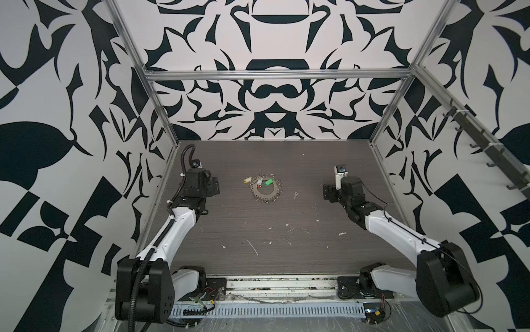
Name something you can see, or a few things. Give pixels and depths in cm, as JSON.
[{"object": "small green circuit board", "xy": [374, 311], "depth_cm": 72.1}]
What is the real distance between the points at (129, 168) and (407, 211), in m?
1.26
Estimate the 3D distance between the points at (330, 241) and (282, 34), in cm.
85.9
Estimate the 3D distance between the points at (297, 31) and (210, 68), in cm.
40.2
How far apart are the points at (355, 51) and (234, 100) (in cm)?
59.1
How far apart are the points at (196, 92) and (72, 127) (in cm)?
53.3
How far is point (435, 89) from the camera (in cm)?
79.2
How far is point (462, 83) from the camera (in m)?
0.72
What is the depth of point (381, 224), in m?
0.56
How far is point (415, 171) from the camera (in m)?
0.94
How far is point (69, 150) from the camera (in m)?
0.60
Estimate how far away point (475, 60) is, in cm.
70.4
